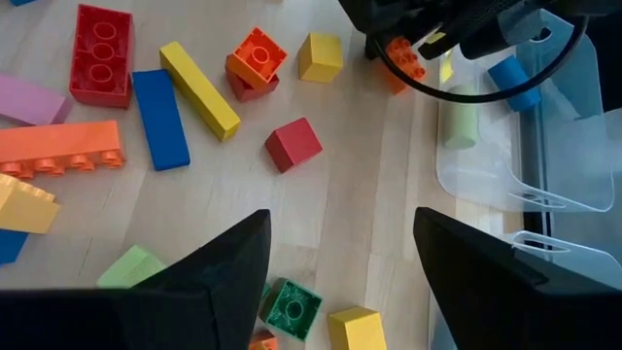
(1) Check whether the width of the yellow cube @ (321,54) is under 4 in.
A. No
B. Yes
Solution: B.
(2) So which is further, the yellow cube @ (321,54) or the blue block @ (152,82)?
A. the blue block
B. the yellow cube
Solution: B.
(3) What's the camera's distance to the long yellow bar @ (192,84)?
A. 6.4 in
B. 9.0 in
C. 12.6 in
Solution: B.
